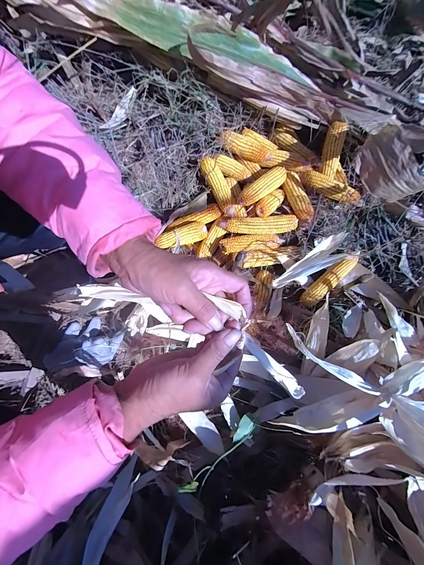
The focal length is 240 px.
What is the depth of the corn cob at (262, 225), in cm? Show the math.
Edge pixels: (218, 226), (298, 221)
Real span ≈ 22.8 cm
Span in the image = √((298 - 218)² + (226 - 221)²) = 80 px
Depth = focal length × real span / span in the image = 240 × 22.8 / 80 = 68.4 cm
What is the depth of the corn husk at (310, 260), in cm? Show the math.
Edge pixels: (272, 288), (349, 254)
Real span ≈ 23.4 cm
Span in the image = √((349 - 272)² + (288 - 254)²) = 84 px
Depth = focal length × real span / span in the image = 240 × 23.4 / 84 = 66.9 cm
